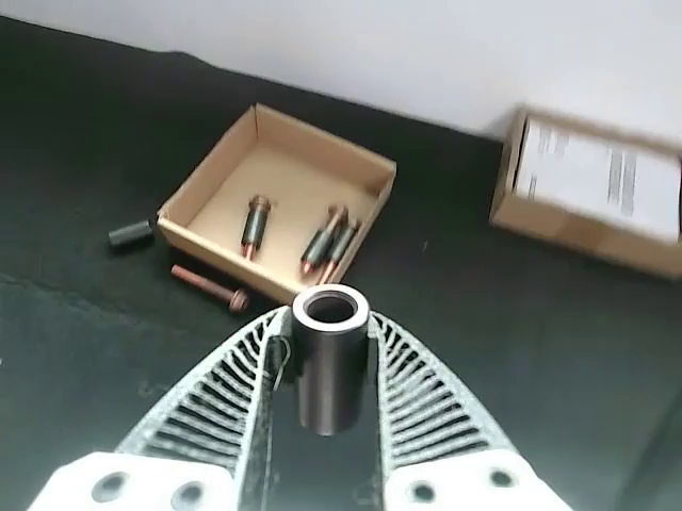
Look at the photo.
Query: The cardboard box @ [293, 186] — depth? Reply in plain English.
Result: 485 mm, roughly.
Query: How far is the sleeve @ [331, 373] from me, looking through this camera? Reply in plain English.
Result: I'd say 124 mm.
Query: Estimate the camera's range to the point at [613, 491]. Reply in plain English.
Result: The point at [613, 491] sits about 360 mm away.
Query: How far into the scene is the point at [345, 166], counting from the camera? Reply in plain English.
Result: I'd say 477 mm.
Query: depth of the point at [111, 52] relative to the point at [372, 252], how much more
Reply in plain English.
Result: Roughly 113 mm farther from the camera.
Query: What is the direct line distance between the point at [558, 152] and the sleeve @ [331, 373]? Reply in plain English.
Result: They're about 446 mm apart.
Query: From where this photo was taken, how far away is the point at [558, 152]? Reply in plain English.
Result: The camera is 488 mm from the point at [558, 152].
